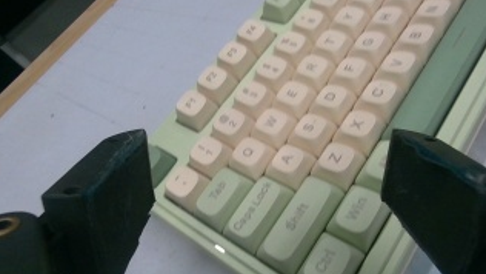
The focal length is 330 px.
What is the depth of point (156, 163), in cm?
16.7
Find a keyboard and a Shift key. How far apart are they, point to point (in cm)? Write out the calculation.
Keyboard: at (351, 63), depth ≈ 16.2 cm
Shift key: at (302, 222), depth ≈ 13.1 cm
Gap across the image ≈ 7.8 cm
Depth gap = 16.2 - 13.1 = 3.1 cm
Total distance = sqrt(gap across the image^2 + depth gap^2) = sqrt(7.8^2 + 3.1^2) = 8.4 cm
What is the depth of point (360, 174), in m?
0.136
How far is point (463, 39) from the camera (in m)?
0.148
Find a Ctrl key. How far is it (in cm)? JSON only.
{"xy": [332, 260], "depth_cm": 12.0}
